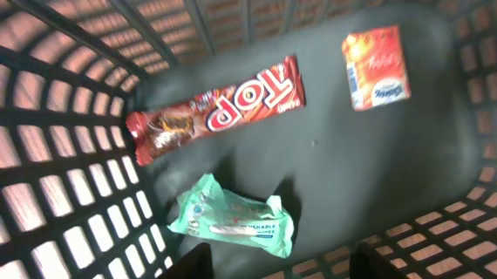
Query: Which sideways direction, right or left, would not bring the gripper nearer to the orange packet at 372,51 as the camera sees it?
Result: left
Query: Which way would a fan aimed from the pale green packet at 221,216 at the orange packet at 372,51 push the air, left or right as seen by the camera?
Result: right
